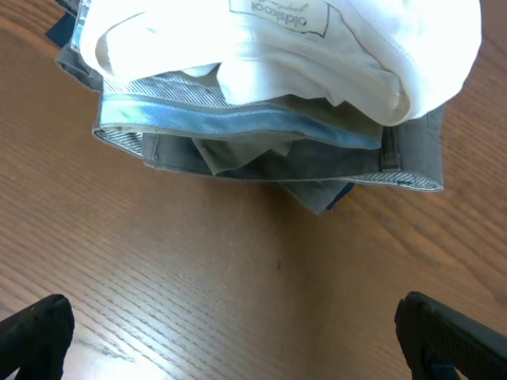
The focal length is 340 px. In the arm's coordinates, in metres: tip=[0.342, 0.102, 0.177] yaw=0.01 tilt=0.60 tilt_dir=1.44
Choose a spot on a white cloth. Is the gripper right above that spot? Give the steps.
White cloth: pixel (377, 54)
Spot straight below the gripper: (211, 262)
Gap right in the picture ~ 0.087 m
Gap up in the picture ~ 0.123 m
Picture right, in the arm's axes = (cos(yaw), sin(yaw)) = (cos(0.01), sin(0.01)) = (1.000, 0.010)
Picture up, in the arm's axes = (-sin(yaw), cos(yaw)) = (-0.010, 1.000)
Move = gap right * picture right + gap up * picture up = 0.087 * (1.000, 0.010) + 0.123 * (-0.010, 1.000) = (0.086, 0.124) m
Target = tip + move = (0.342, 0.102) + (0.086, 0.124) = (0.428, 0.226) m
Distance to move = sqrt(0.086**2 + 0.124**2) = 0.151 m
Lined up (within 0.02 m)? 0.151 >= 0.02, so no
